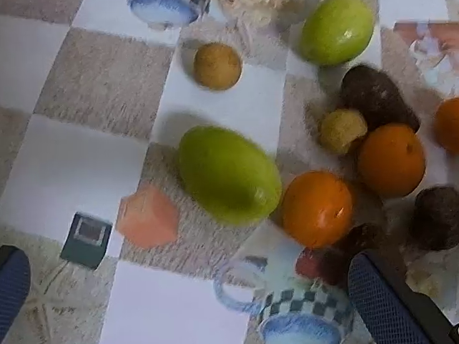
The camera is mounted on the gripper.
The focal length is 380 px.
In standard pixel coordinates, does the green fruit @ (226,172) have a smaller x-coordinate than the avocado @ (371,93)? Format: JSON
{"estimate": "yes"}
Pushing the green fruit @ (226,172) over toward the avocado @ (371,93): left or right, camera view? Format: JSON
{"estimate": "right"}
